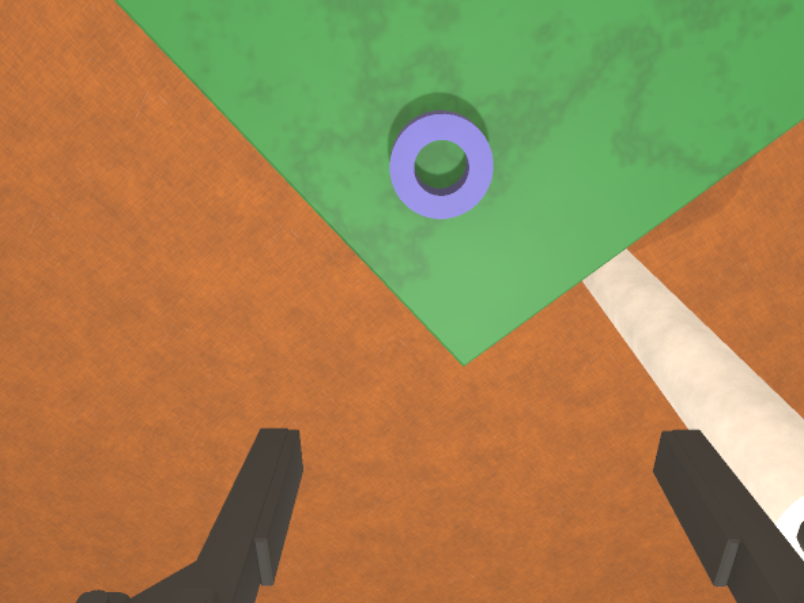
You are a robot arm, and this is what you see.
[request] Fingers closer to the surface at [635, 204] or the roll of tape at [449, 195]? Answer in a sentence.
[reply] From the fingertips, the nearer of the roll of tape at [449, 195] and the surface at [635, 204] is the roll of tape at [449, 195].
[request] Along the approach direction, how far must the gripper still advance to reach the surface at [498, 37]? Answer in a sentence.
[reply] In the gripper's forward direction, the gap from the tips to the surface at [498, 37] measures 9.9 inches.
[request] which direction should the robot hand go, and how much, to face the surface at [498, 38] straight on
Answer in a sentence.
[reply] The horizontal and vertical correction to target the surface at [498, 38] is 1.2 inches to the right and 3.3 inches up.
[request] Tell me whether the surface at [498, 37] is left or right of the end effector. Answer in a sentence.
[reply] The surface at [498, 37] is positioned to the gripper's right.
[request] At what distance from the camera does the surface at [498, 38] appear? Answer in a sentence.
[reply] The distance from the camera to the surface at [498, 38] is 12.7 inches.
